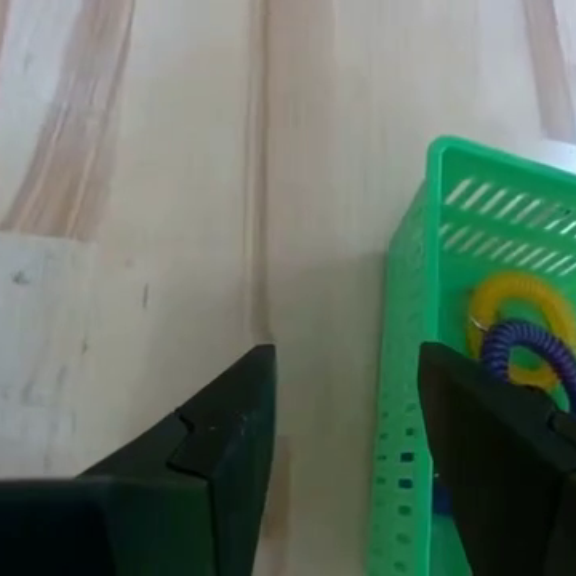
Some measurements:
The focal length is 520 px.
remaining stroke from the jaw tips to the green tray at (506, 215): 9.3 cm
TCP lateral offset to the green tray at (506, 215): 6.2 cm right
